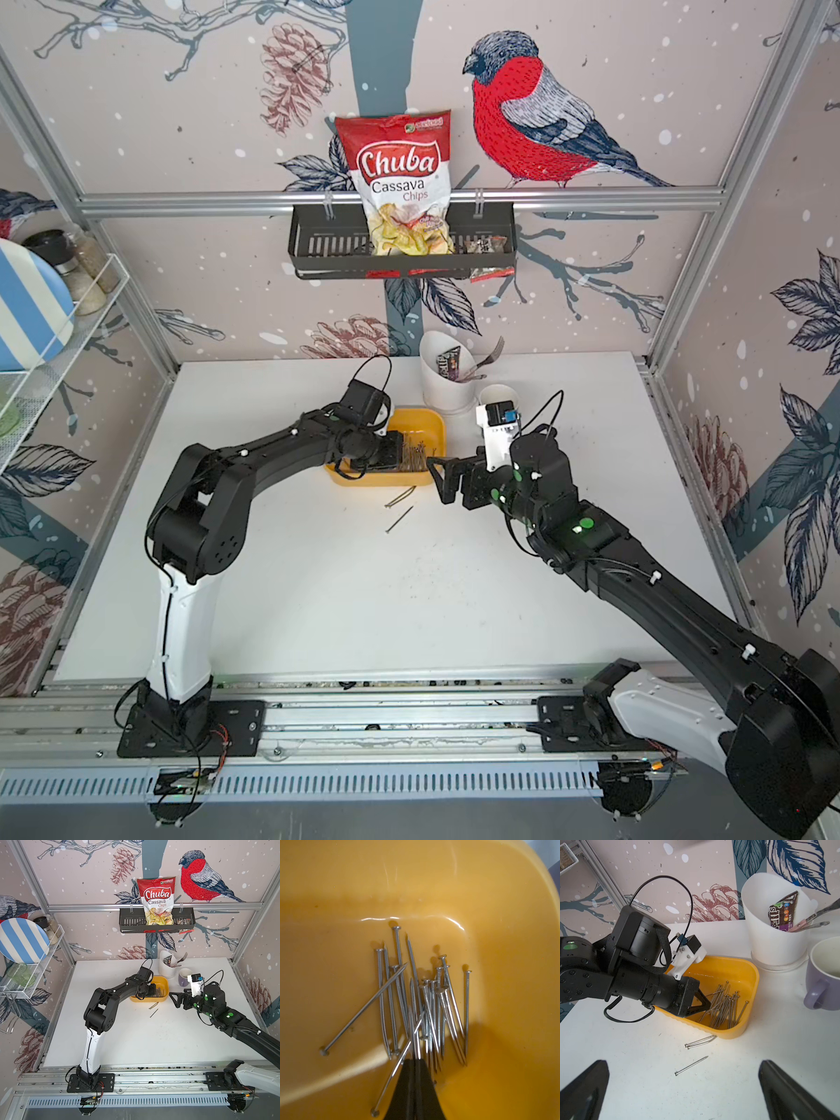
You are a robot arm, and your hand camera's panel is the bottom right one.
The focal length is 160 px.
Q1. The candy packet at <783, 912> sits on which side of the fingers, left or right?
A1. right

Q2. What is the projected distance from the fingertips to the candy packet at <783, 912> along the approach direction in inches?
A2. 11.9

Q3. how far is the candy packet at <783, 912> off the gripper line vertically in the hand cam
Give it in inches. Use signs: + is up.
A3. +2.2

